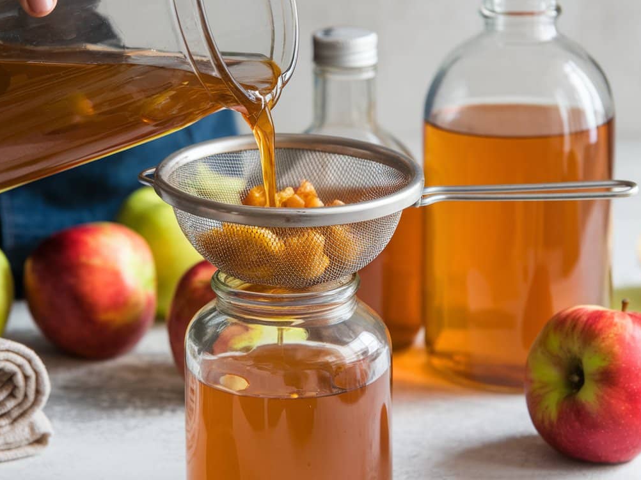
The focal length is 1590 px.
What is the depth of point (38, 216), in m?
1.147
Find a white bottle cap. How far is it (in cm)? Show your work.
Pixel: (345, 47)
Edges: (314, 45), (377, 48)
Apparent span = sqrt((377 - 314)^2 + (48 - 45)^2) = 63 px
Actual span: about 3.8 cm
Distance from the camera = focal length * actual span / apparent span = 1590 * 3.8 / 63 = 95.9 cm
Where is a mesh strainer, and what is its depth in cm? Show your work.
Pixel: (324, 226)
Edges: (144, 183), (635, 190)
Apparent span = sqrt((635 - 144)^2 + (190 - 183)^2) = 491 px
Actual span: about 25.0 cm
Distance from the camera = focal length * actual span / apparent span = 1590 * 25.0 / 491 = 81.0 cm
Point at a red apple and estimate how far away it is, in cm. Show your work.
Pixel: (92, 289)
Edges: (78, 225), (108, 356)
Apparent span = sqrt((108 - 78)^2 + (356 - 225)^2) = 134 px
Actual span: about 8.5 cm
Distance from the camera = focal length * actual span / apparent span = 1590 * 8.5 / 134 = 100.9 cm
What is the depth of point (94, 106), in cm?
80.3
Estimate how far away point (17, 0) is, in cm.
78.5
